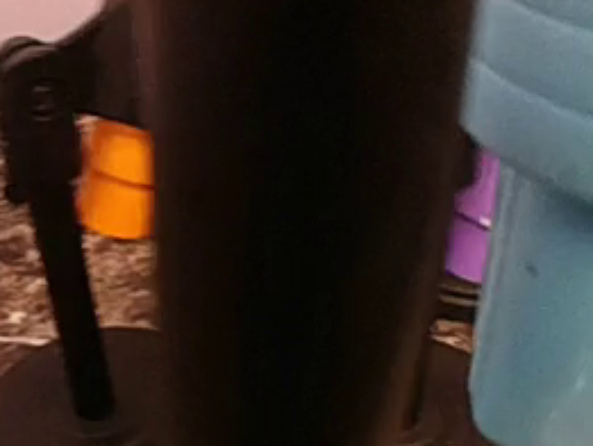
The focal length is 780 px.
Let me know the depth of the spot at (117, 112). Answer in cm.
22.4 centimetres
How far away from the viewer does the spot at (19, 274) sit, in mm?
392 millimetres
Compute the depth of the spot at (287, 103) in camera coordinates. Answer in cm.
3.0 centimetres
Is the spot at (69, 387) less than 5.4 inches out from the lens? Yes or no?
no
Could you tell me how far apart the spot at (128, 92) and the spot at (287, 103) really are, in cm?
20.1 centimetres
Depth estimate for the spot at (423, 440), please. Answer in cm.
28.0 centimetres
